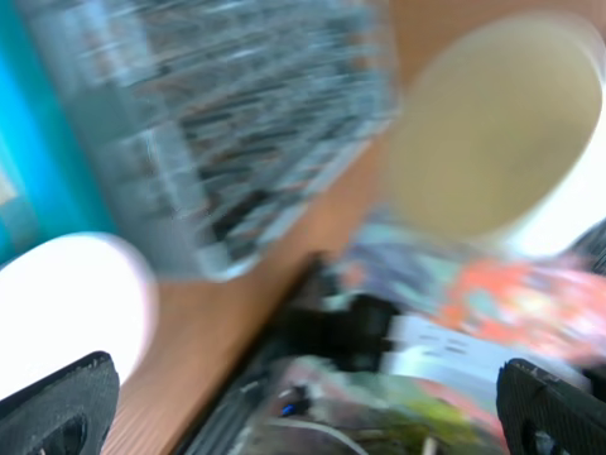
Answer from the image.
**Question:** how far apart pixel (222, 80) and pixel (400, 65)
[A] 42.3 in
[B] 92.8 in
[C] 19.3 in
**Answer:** [C]

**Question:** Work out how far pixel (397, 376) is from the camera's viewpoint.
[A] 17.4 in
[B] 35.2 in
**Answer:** [A]

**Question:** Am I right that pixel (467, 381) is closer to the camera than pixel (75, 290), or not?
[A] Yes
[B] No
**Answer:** [B]

